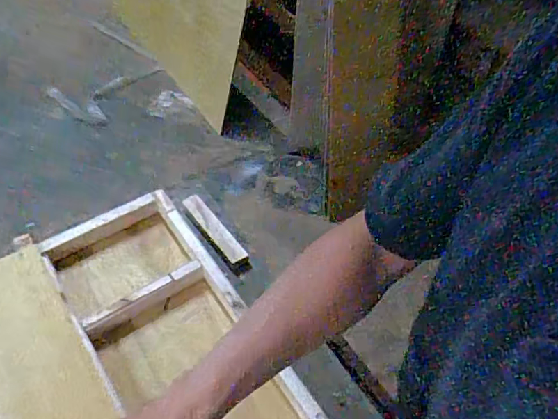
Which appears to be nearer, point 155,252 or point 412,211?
point 412,211

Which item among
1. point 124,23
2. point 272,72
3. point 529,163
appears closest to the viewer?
point 529,163

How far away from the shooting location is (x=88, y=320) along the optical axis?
600 mm

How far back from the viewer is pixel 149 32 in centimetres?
53.3

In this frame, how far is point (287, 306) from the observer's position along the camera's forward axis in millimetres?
464

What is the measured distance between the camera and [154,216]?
0.717m

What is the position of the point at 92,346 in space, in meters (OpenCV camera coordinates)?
(-0.224, 0.164, 0.580)

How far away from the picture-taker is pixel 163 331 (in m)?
0.634

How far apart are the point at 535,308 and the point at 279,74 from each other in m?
0.396

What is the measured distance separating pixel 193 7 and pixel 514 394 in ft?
1.581

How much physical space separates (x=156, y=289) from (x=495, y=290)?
0.411 metres

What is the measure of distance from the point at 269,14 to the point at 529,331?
398mm

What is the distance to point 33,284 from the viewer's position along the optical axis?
2.091 ft

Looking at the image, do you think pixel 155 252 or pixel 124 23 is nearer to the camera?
pixel 124 23

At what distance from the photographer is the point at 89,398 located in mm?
554

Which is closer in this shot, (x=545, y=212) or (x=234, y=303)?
(x=545, y=212)

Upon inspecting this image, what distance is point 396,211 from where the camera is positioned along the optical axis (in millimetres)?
451

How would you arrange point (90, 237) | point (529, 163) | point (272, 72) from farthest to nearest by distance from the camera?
point (90, 237) > point (272, 72) > point (529, 163)

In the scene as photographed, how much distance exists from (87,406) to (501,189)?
0.497 meters

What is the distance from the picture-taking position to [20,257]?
64.5cm

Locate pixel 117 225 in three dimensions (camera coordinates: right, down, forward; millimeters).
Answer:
(-235, 24, 701)

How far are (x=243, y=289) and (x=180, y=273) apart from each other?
0.106m

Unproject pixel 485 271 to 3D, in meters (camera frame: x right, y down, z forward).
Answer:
(0.190, 0.057, 0.444)
